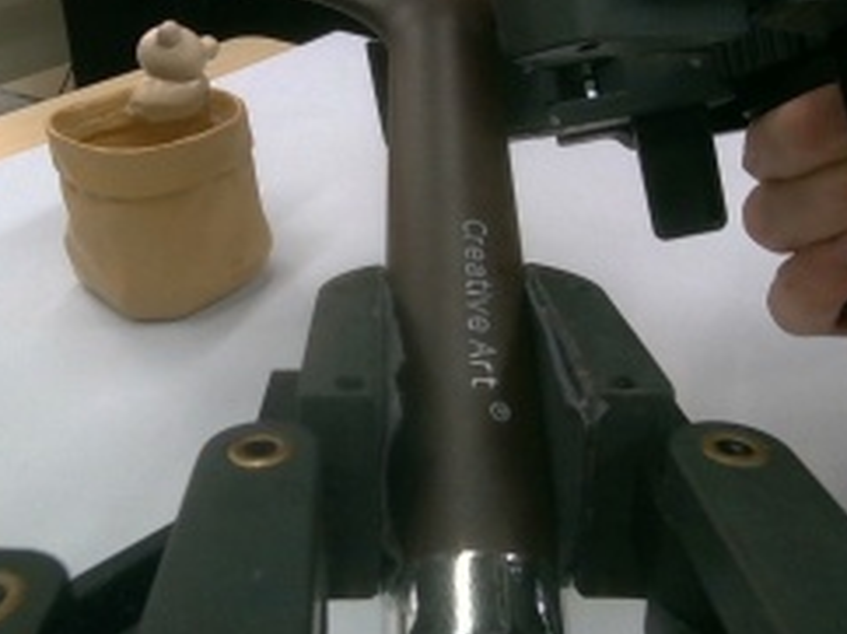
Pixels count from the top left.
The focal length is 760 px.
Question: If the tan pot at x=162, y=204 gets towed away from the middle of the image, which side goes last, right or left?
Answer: right

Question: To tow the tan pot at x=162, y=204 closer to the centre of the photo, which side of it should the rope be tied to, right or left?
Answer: right

